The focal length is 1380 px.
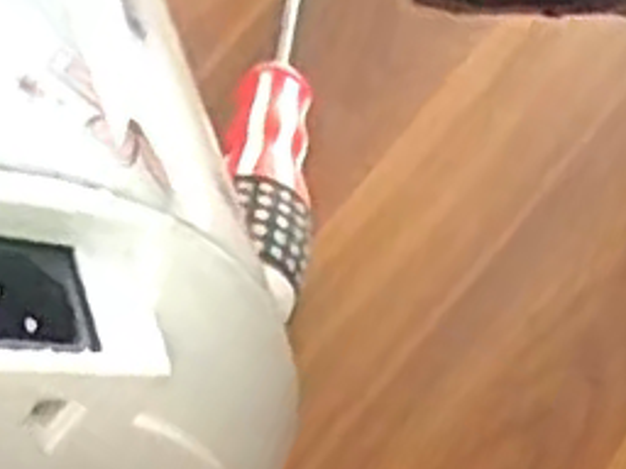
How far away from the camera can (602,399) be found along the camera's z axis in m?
0.42

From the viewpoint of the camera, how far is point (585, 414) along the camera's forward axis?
1.351 ft

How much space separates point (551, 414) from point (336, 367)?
0.215 feet

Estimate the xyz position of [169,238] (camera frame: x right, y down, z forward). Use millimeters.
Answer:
(-24, 1, 229)

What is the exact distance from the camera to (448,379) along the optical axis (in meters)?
0.42

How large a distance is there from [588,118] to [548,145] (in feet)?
0.06

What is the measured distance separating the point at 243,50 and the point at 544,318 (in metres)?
0.18

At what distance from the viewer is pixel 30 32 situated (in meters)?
0.23

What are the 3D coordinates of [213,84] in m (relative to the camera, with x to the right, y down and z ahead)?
(-0.038, -0.058, 0.534)

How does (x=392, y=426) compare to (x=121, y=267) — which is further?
(x=392, y=426)

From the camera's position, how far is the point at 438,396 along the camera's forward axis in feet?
1.36

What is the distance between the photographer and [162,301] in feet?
0.73

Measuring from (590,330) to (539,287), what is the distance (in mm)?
21

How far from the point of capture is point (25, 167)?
0.21 m

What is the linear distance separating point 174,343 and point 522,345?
0.22 meters

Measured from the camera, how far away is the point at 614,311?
0.44 m

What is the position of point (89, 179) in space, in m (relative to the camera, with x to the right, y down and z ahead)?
(-0.035, -0.009, 0.219)

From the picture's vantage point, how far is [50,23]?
0.789 feet

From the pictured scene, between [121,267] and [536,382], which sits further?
[536,382]
